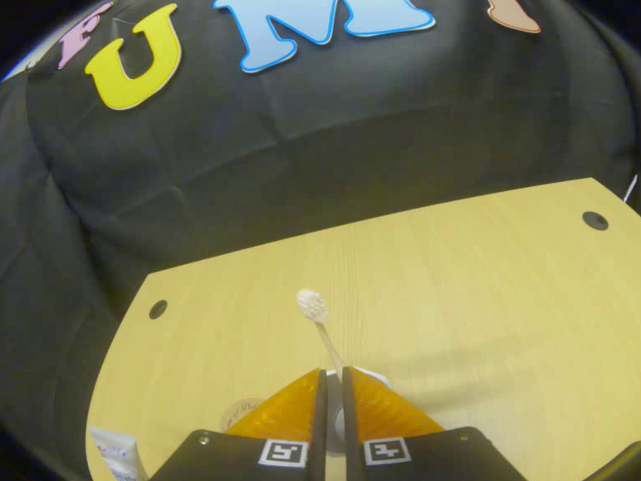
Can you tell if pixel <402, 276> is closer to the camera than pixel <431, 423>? no
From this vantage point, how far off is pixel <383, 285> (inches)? 14.5 inches
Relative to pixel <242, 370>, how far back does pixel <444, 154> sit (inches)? 4.9 inches
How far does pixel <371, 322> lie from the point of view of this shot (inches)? 12.7 inches
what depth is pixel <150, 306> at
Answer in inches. 19.8 inches
